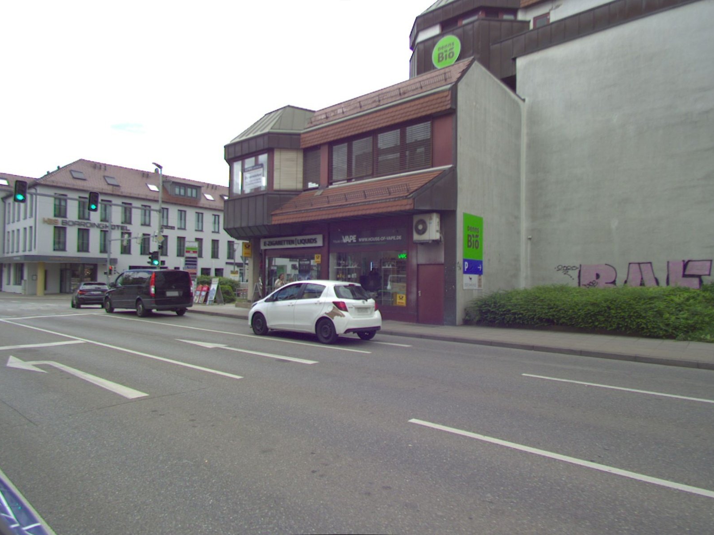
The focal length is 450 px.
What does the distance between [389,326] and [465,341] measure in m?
2.12

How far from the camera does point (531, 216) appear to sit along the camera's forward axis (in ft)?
61.7

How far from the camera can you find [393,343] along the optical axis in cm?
1156

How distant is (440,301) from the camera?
1473cm

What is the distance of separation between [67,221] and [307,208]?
37.9 metres

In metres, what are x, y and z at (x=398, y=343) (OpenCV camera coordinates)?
(1.08, 1.91, 11.54)

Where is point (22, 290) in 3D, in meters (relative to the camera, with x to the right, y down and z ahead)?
(-33.51, 2.29, 43.96)

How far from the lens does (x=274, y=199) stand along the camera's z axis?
736 inches

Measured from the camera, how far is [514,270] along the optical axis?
59.6ft

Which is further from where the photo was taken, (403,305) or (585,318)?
(403,305)

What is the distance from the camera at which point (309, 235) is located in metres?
18.7

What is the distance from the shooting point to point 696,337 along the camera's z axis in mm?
10913

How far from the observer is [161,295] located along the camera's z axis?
658 inches

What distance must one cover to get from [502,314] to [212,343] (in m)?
8.54

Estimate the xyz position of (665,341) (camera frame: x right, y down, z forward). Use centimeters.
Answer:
(760, 178, 1114)

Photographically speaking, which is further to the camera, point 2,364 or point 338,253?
point 338,253

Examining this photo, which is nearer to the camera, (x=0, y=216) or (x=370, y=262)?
(x=370, y=262)

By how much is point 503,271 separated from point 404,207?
5.51 metres

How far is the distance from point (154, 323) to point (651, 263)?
58.8 ft

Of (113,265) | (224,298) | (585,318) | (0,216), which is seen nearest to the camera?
(585,318)

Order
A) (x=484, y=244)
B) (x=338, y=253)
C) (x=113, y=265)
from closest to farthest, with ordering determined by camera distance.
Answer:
1. (x=484, y=244)
2. (x=338, y=253)
3. (x=113, y=265)

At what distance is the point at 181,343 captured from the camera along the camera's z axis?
11.0 m

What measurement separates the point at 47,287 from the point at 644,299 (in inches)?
2039
